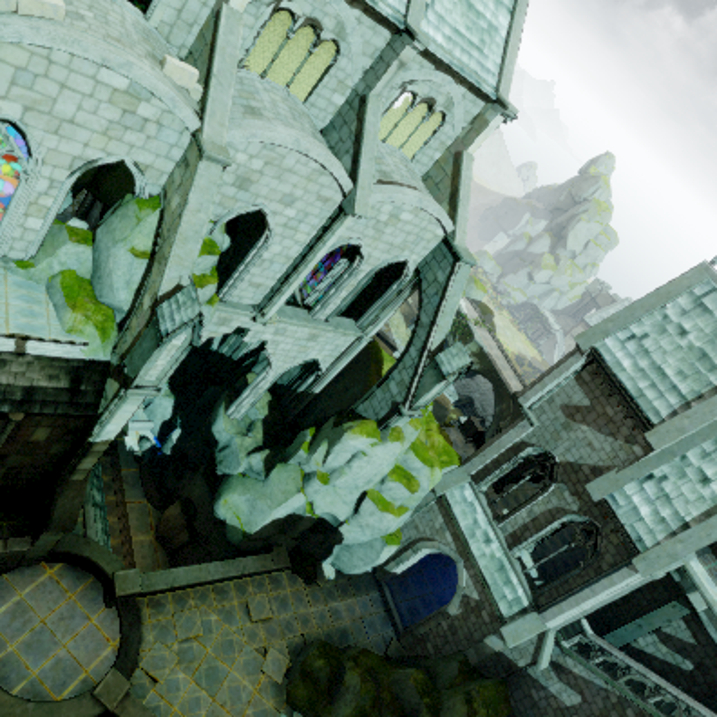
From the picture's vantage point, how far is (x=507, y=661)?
86.4 feet

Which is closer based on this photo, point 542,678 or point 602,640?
point 602,640

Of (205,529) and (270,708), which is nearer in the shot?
(270,708)

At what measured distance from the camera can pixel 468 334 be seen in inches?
2339

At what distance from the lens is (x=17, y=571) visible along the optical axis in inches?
845

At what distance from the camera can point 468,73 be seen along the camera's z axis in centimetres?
2145

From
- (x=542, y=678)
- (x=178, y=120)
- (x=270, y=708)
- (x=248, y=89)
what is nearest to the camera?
(x=178, y=120)

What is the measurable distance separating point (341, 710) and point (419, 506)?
29.7 feet

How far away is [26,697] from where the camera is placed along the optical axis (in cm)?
1958

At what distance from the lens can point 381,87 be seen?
1972 centimetres

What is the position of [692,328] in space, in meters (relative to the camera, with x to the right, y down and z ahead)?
(13.56, -1.29, 22.86)

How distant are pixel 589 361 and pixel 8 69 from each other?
2235 cm

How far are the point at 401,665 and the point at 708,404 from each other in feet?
55.2

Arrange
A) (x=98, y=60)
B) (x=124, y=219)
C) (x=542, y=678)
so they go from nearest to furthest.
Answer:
(x=98, y=60) < (x=124, y=219) < (x=542, y=678)

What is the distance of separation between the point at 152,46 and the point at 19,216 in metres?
6.03

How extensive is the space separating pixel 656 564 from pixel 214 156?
68.8 feet

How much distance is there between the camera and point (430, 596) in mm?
32661

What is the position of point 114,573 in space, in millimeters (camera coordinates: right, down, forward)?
(-8789, 7664, 22380)

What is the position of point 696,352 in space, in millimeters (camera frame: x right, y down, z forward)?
(13473, -342, 22545)

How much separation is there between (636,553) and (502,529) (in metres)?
6.09

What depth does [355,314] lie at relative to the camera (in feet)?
91.6

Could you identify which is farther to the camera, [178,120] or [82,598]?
[82,598]

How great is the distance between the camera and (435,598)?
1292 inches
